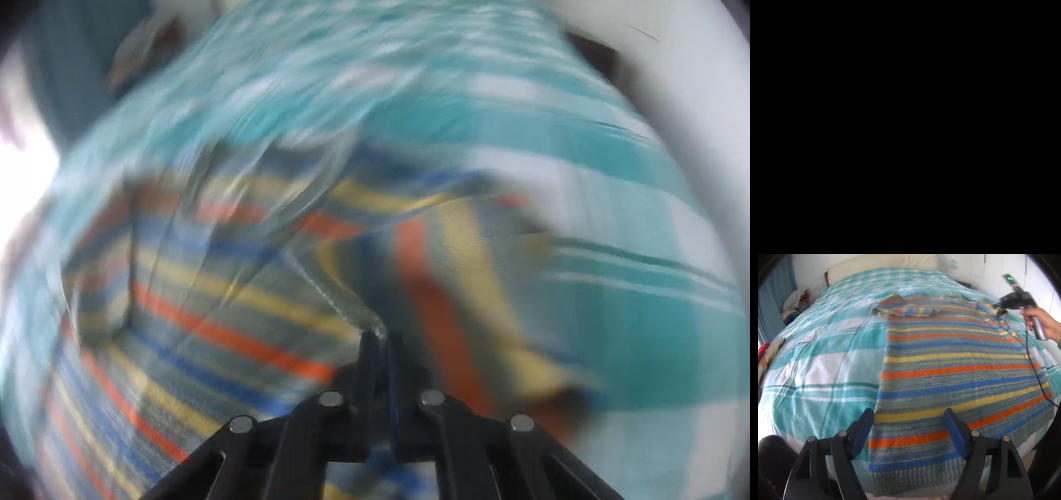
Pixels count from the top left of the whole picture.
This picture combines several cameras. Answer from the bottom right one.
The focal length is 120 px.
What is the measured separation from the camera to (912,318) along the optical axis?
0.242 metres

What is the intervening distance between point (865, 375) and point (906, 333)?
107 millimetres

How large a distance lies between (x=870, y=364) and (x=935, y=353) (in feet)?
0.320

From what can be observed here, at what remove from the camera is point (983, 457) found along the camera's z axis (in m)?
0.045

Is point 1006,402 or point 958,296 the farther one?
point 958,296

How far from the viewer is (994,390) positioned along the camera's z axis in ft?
0.417

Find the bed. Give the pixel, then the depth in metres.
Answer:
[820, 359], 0.181 metres

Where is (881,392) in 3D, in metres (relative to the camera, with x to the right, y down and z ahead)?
(-0.031, 0.016, 0.135)

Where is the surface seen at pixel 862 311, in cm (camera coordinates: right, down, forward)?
(-14.7, -21.6, 30.8)

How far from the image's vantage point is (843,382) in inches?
5.76

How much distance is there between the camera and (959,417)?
0.113 meters

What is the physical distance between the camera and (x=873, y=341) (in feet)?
0.673

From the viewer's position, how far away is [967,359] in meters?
0.158

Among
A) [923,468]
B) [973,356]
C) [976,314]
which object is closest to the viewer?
[923,468]

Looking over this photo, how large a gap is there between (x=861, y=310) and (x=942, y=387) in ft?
1.153

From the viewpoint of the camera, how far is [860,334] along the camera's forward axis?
22.3 cm

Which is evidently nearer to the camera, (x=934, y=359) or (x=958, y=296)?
(x=934, y=359)

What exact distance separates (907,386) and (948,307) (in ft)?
0.976
